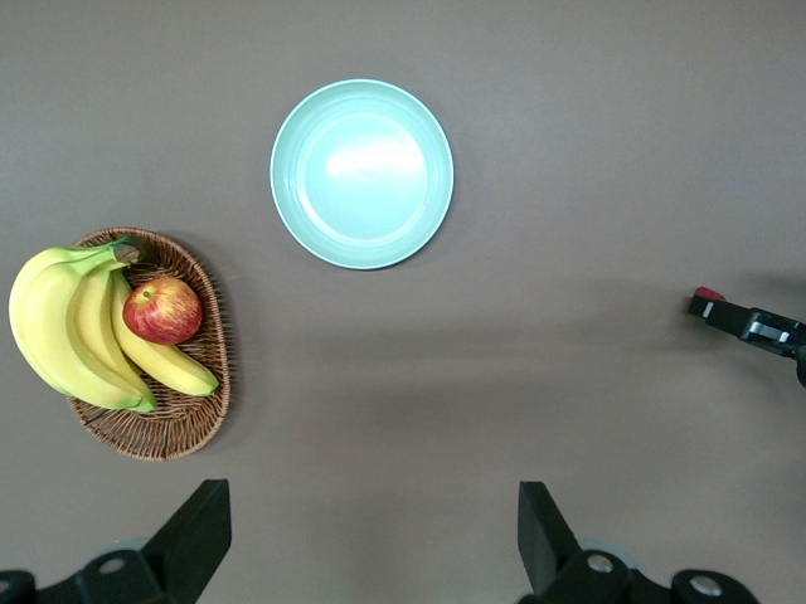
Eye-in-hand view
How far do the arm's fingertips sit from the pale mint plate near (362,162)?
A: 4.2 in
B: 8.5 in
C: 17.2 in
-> C
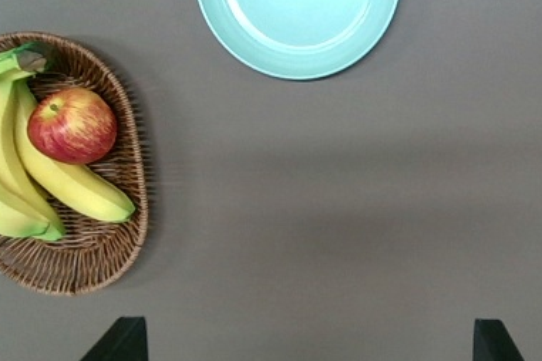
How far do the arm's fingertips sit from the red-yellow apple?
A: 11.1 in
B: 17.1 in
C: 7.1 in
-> B
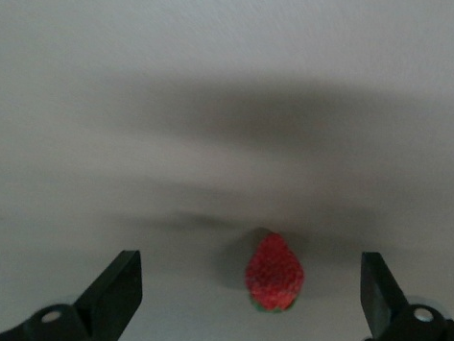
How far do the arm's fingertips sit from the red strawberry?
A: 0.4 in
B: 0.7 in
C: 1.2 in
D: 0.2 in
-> C
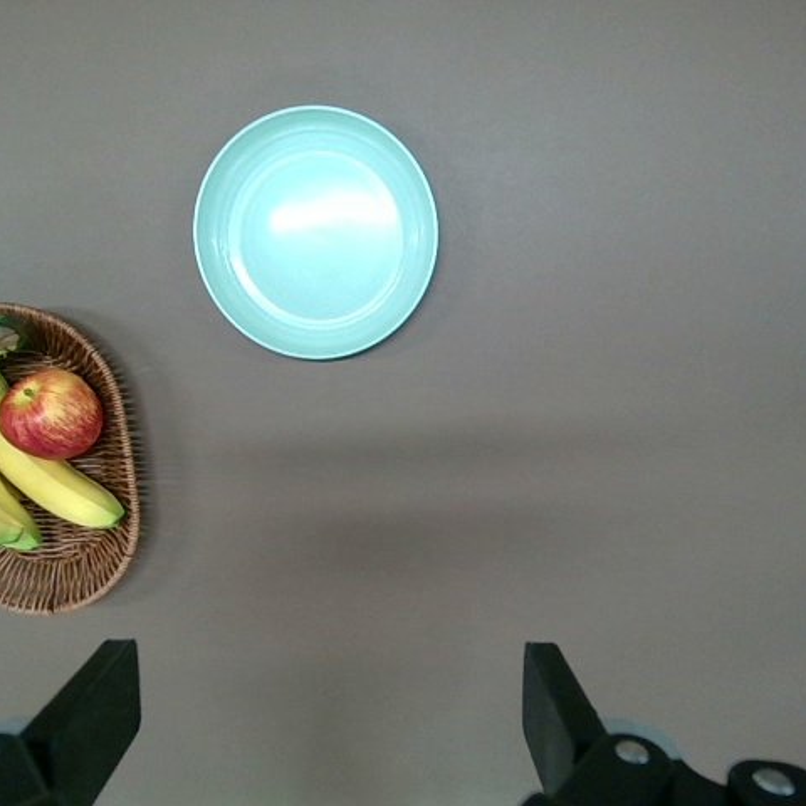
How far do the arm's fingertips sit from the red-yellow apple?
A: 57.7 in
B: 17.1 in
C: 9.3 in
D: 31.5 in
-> B
